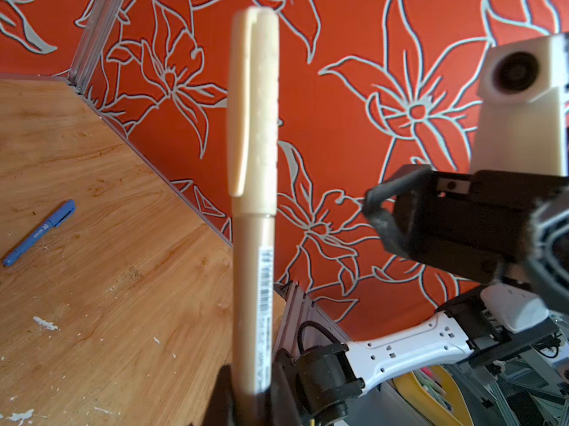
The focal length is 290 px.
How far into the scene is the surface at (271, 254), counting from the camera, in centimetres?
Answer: 8.2cm
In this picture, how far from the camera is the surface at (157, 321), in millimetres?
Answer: 421mm
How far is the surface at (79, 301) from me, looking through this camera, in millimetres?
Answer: 357mm
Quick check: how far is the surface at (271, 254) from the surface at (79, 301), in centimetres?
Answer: 39.6cm
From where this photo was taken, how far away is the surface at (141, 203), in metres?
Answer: 0.556m
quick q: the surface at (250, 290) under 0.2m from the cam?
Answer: Yep
